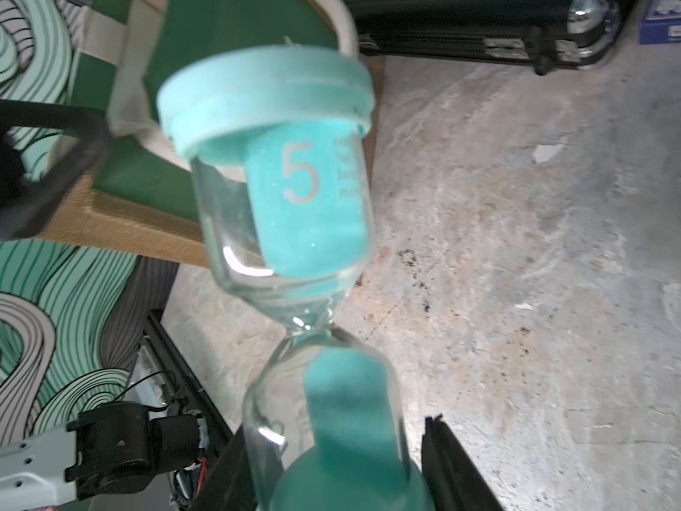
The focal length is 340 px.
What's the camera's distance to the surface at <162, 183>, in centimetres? approx. 22.0 centimetres
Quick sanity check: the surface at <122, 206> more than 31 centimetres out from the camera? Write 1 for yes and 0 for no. 0
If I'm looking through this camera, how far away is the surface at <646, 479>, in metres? approx. 0.197 metres
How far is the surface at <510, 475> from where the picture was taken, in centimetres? approx. 24.1 centimetres
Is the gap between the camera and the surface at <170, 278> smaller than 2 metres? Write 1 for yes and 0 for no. 1
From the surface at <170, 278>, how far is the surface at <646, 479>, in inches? approx. 29.0 inches
